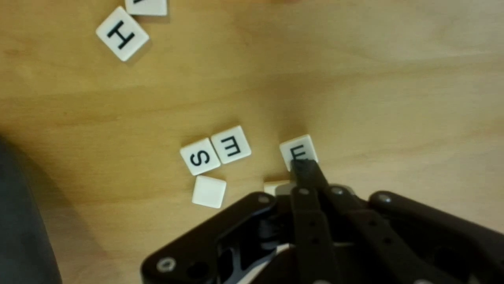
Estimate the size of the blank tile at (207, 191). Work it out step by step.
Actual span ≈ 1.9 cm
Endpoints: (193, 188), (224, 195)
Apparent span = √((224 − 193)² + (195 − 188)²) = 32 px
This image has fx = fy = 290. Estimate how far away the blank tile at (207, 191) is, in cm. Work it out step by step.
Depth = focal length × actual span ÷ apparent span = 290 × 1.9 ÷ 32 = 17.2 cm
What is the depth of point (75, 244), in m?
0.201
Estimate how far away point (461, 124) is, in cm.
16.6
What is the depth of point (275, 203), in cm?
12.0
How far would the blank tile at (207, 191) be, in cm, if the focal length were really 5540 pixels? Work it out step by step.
Depth = focal length × actual span ÷ apparent span = 5540 × 1.9 ÷ 32 = 328.9 cm
